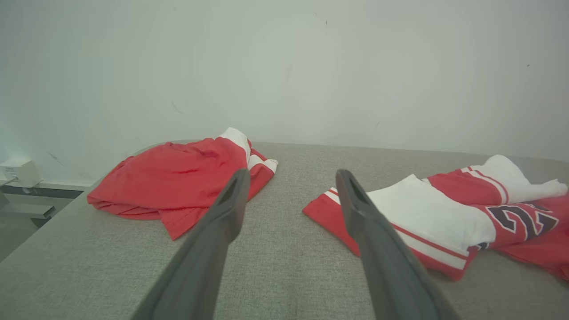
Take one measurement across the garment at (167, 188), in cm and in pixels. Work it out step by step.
Actual span ≈ 19.7 cm
Edge pixels: (119, 215), (251, 144)
Apparent span = √((251 - 119)² + (215 - 144)²) = 150 px
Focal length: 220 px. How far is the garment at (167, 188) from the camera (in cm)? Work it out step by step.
Distance = focal length · actual span / apparent span = 220 · 19.7 / 150 = 28.9 cm
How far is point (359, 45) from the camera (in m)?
0.54
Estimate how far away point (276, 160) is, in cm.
38.1
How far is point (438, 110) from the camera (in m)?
0.61
